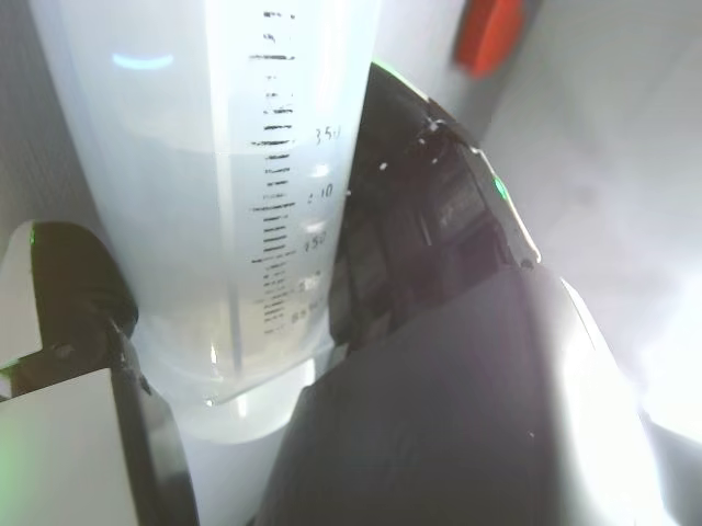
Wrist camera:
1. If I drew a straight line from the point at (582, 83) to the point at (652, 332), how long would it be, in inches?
8.6 inches.
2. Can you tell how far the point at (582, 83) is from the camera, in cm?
27.3 centimeters.
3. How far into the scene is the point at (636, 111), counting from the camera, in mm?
260 millimeters.
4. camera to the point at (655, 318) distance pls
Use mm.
304 millimeters.
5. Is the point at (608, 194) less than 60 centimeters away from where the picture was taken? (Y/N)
Y.
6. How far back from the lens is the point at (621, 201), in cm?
28.4 centimeters.
